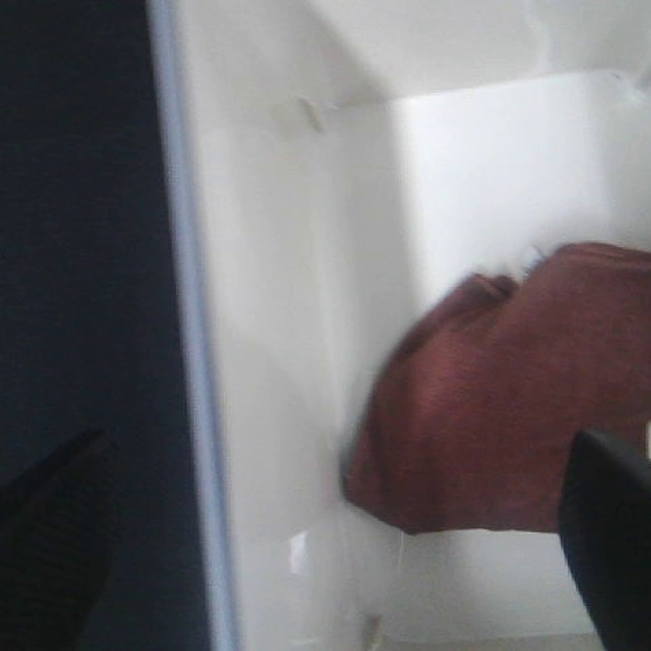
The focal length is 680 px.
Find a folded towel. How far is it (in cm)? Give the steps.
Location: (528, 388)
Edge pixels: (511, 277), (511, 530)
Apparent size = 530 − 277 = 253 px
Physical size ≈ 14.3 cm
Depth = focal length × physical size / apparent size = 680 × 14.3 / 253 = 38.4 cm
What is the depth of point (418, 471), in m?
0.381
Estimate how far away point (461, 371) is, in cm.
38.5
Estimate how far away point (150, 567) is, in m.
0.413
